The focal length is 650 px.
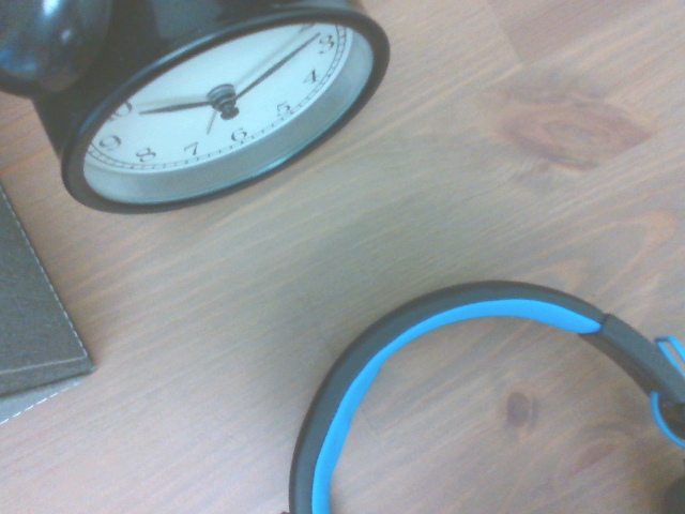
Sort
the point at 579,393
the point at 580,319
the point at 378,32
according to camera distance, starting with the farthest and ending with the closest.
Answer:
the point at 579,393 > the point at 580,319 > the point at 378,32

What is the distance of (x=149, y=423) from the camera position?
229 mm

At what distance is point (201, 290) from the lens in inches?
9.24

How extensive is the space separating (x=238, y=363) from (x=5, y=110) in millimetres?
125

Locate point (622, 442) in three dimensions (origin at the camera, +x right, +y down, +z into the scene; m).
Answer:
(0.101, 0.070, 0.239)

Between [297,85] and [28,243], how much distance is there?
0.351 ft

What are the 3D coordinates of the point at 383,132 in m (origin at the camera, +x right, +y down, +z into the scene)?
(0.015, -0.045, 0.246)

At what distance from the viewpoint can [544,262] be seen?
246mm

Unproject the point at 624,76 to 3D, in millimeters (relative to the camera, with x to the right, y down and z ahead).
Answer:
(108, -68, 254)

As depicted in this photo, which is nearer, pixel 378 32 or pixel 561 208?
pixel 378 32

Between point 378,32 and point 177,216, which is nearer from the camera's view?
point 378,32

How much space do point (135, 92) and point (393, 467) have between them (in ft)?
0.509

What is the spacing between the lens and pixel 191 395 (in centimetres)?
23.1

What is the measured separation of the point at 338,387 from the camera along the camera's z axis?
20.2cm

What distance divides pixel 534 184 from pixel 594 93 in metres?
0.043

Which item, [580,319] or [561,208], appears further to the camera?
[561,208]

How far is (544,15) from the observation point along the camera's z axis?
255 mm

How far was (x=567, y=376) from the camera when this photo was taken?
241mm

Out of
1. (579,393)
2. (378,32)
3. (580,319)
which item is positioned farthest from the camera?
(579,393)

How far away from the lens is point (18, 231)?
218mm

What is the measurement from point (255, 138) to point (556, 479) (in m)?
0.161

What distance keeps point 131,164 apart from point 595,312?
151 millimetres

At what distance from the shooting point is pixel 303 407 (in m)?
0.233
